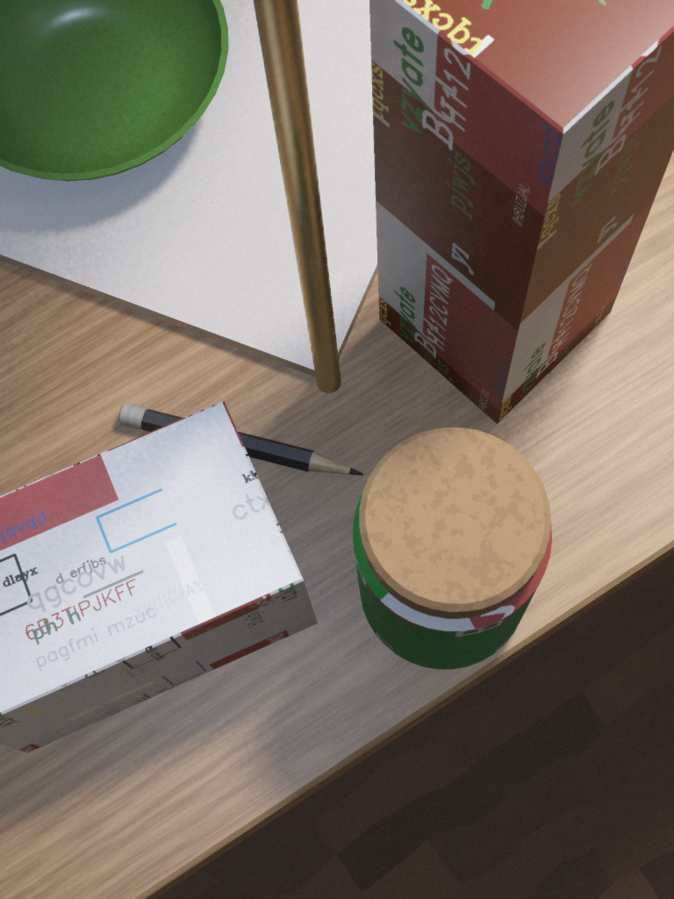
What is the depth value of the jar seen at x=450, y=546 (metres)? About 0.368 m.
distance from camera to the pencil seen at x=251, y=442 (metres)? About 0.484 m.
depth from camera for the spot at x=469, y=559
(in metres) About 0.367 m.
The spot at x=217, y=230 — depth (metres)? About 0.516 m.
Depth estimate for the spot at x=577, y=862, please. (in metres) About 1.077 m.
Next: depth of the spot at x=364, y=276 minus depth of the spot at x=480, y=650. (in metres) About 0.078 m.
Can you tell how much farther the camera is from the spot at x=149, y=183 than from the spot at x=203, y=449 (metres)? About 0.112 m.
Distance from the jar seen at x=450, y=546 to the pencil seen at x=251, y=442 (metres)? About 0.138 m.
